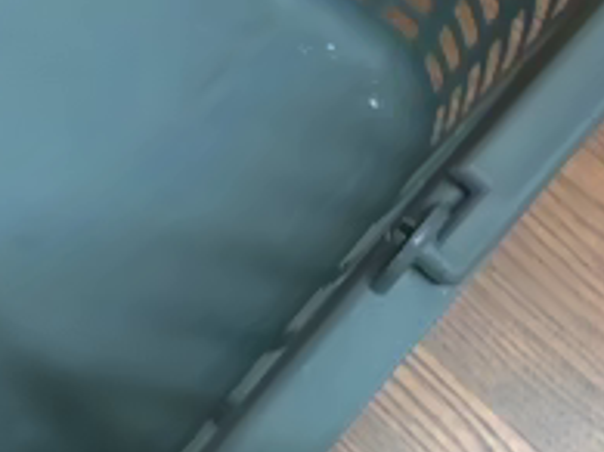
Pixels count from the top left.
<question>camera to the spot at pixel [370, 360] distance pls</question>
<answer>Approx. 19.6 centimetres.</answer>
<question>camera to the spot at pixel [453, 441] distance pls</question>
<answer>Approx. 46.3 centimetres.</answer>
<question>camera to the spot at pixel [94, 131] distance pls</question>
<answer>Approx. 46.9 centimetres.</answer>
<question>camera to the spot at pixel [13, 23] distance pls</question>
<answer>Approx. 47.6 centimetres.</answer>
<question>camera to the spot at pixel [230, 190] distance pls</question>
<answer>Approx. 46.8 centimetres.</answer>
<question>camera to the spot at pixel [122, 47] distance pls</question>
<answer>Approx. 47.8 centimetres.</answer>
